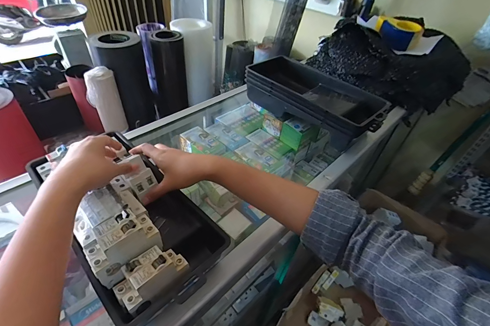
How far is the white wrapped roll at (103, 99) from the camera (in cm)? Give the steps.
Opposite edges: (95, 66), (114, 131)
Real span ≈ 32.0 cm
Span in the image = √((114 - 95)² + (131 - 66)²) = 68 px
Focal length ≈ 260 px
Distance from the camera = focal length × real span / span in the image = 260 × 32.0 / 68 = 122.4 cm
